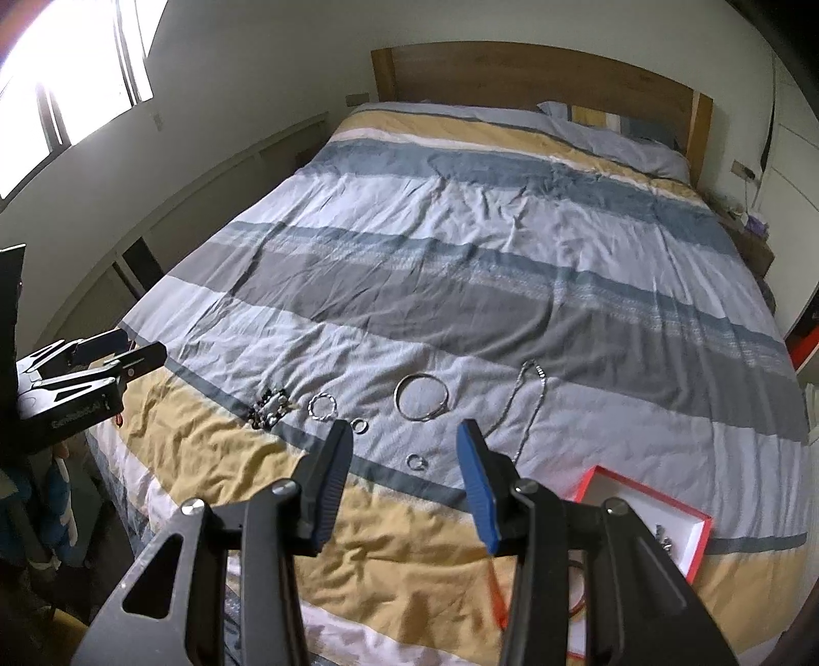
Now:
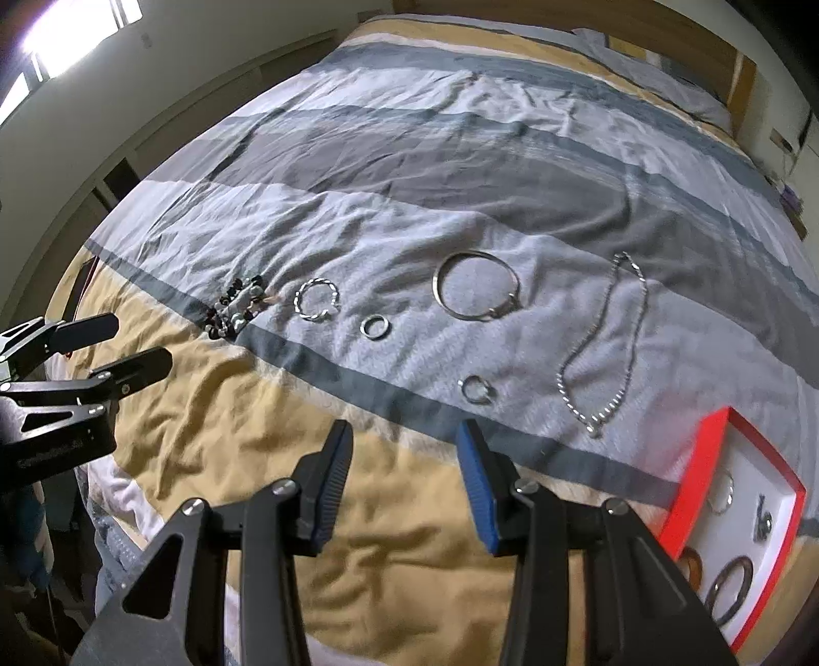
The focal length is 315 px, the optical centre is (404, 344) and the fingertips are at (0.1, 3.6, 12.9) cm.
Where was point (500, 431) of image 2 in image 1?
[429, 485]
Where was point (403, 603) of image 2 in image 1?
[375, 582]
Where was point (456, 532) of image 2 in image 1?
[404, 539]
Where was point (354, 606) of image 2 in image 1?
[347, 584]
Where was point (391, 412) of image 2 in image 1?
[368, 475]
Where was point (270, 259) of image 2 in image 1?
[289, 376]
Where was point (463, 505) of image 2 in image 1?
[407, 524]
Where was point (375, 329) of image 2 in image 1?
[359, 427]
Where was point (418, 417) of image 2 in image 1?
[383, 478]
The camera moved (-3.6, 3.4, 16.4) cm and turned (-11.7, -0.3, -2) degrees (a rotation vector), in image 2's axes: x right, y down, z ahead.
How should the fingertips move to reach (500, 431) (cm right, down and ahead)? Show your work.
In image 1: (429, 485)
Lens distortion: small
Corrected for the turn = (429, 485) rotated by (11.7, 0.3, 2) degrees = (425, 414)
Disparity in x = 425 - 500 = -75 px
Pixels from centre = 425 - 404 = 21 px
Depth = (focal length · move right - pixels from centre · move ahead) / disparity = (315 · (-3.6) - 21 · 16.4) / (-75) = (-1134 - 344.4) / (-75) = -1478.4 / (-75) = 19.7 cm
Right of the camera ≈ 6.3 cm
Down from the camera ≈ 5.7 cm
From the fingertips = (right, down, depth) - fingertips = (6.3, 5.7, 19.7) - (0.1, 3.6, 12.9) = (6.2, 2.1, 6.8) cm
If I closed now, would that point be between the fingertips? no
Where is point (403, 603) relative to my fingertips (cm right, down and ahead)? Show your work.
In image 1: (375, 582)
Lens distortion: too large to triangulate
Estimated depth ≈ 14.2 cm
Right of the camera ≈ -0.1 cm
Down from the camera ≈ 15.5 cm
From the fingertips = (right, down, depth) - fingertips = (-0.1, 15.5, 14.2) - (0.1, 3.6, 12.9) = (-0.2, 11.9, 1.3) cm
If I closed now, would that point be between the fingertips? no
